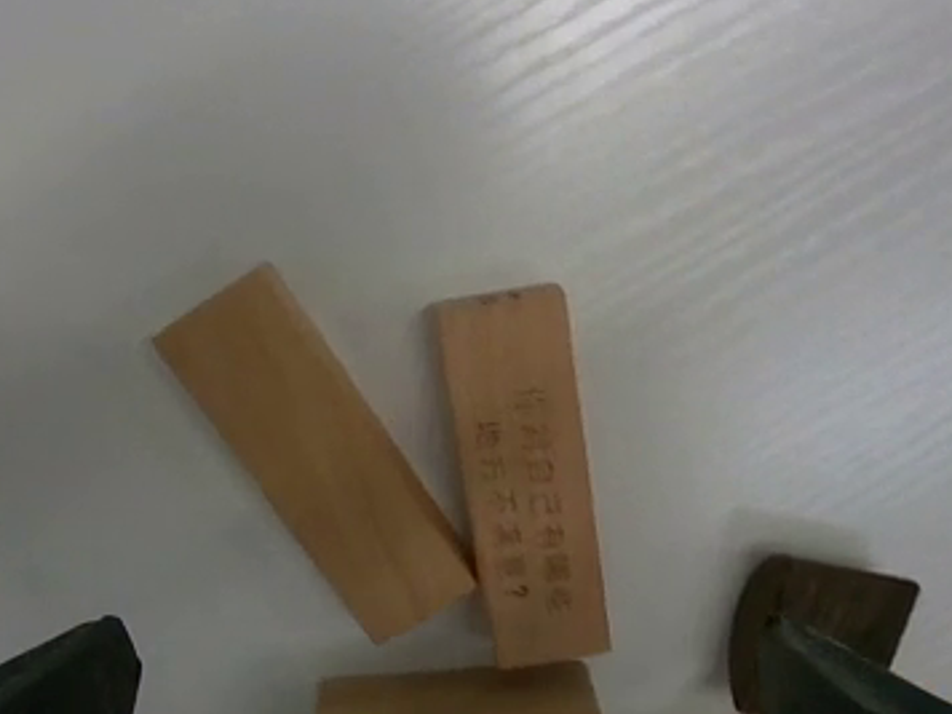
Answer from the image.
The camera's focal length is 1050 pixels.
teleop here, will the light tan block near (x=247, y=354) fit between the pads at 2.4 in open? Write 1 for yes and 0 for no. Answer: 1
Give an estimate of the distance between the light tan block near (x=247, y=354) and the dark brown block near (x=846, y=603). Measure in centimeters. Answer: about 12.9 cm
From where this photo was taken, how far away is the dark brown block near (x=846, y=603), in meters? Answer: about 0.215 m
